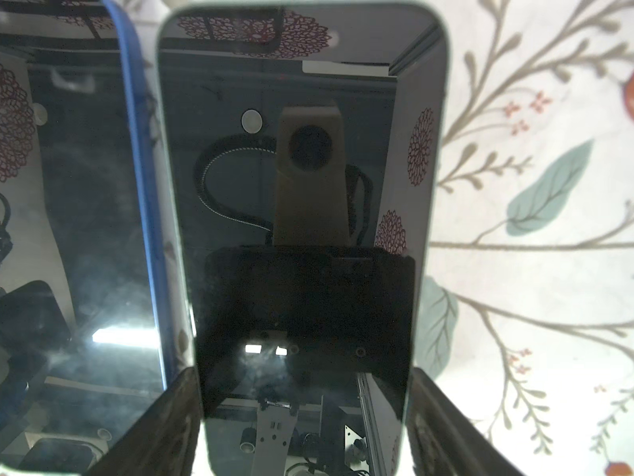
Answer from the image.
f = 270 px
excess range of the table at pixel <564, 268> relative to the blue-edged phone at pixel <69, 207> (centimetres): 2
d(the spot at <615, 357>, the blue-edged phone at pixel <69, 207>) (centimetres): 18
farthest of the spot at <615, 357> and the spot at <461, 455>: spot at <615, 357>
real distance the table at pixel <564, 268> to the spot at <590, 348> (centimetres): 3
